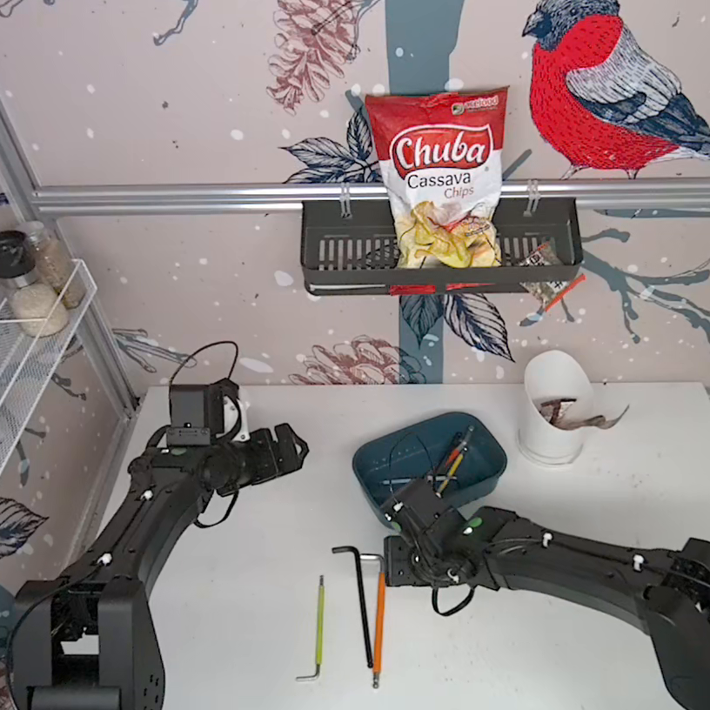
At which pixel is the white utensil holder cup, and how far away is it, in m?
(557, 385), 1.076 m
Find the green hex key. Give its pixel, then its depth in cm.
(322, 594), 96.4 cm
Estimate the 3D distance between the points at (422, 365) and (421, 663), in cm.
58.2
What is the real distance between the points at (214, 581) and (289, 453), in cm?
29.0
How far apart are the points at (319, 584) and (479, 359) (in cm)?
54.3
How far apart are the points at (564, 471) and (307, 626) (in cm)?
51.4
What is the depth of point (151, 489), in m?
0.61
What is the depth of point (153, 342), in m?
1.20
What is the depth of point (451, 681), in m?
0.88
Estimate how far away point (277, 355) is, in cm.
122.3
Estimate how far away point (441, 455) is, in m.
1.12
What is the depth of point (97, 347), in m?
1.15
